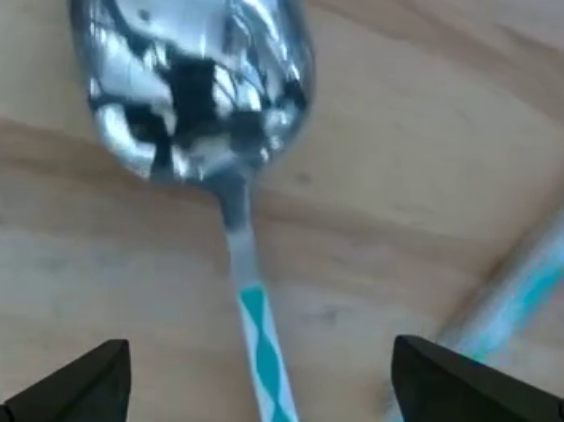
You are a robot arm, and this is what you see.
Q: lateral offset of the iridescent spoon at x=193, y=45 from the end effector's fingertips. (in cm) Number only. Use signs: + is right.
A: -1.3
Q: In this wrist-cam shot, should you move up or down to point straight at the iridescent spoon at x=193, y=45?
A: up
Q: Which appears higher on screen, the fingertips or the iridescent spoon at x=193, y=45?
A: the iridescent spoon at x=193, y=45
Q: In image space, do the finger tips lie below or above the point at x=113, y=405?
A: above
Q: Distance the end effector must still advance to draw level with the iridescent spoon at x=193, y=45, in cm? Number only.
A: 0.9
